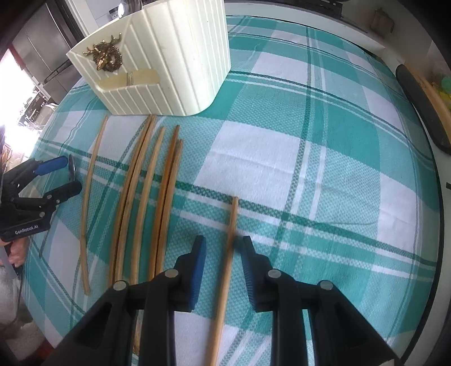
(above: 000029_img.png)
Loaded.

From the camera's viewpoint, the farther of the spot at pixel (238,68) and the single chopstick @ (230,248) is the spot at pixel (238,68).
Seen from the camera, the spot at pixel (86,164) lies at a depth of 170 mm.
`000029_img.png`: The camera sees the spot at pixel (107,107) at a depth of 173 mm.
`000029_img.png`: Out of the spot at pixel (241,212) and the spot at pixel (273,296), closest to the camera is the spot at pixel (273,296).
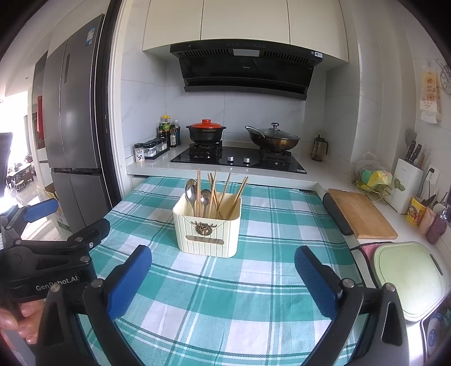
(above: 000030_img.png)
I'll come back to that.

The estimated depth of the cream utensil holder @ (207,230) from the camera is 390 mm.
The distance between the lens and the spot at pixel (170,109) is 1234 mm.
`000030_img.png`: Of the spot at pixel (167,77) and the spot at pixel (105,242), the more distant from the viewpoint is the spot at pixel (167,77).
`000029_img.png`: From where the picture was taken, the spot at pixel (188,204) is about 139 mm away.
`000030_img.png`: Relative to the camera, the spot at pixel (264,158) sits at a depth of 987 mm.
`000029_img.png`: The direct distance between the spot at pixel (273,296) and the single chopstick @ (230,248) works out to 60 mm.
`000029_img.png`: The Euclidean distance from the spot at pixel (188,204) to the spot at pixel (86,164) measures 158 mm.
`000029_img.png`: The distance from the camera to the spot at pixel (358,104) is 157 mm.
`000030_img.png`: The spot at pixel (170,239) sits 487 mm from the camera.
